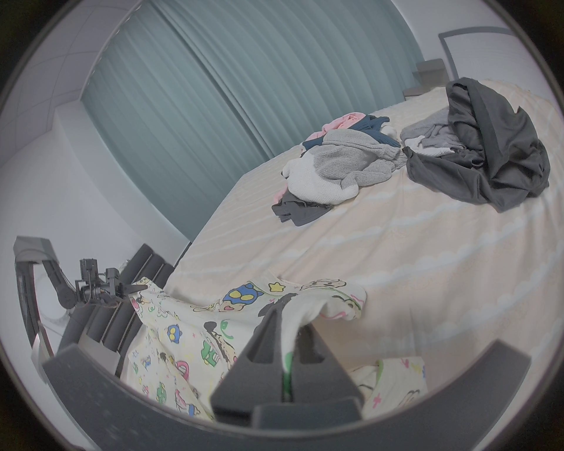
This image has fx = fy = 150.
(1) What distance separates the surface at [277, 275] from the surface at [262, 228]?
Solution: 7 inches.
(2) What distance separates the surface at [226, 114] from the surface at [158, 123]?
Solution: 30 inches.
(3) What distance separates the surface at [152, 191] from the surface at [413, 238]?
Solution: 90 inches.
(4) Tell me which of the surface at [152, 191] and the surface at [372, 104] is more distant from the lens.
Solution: The surface at [152, 191].
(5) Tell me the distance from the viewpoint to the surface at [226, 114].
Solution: 42 inches.
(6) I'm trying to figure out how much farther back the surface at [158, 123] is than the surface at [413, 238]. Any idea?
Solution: 35 inches.
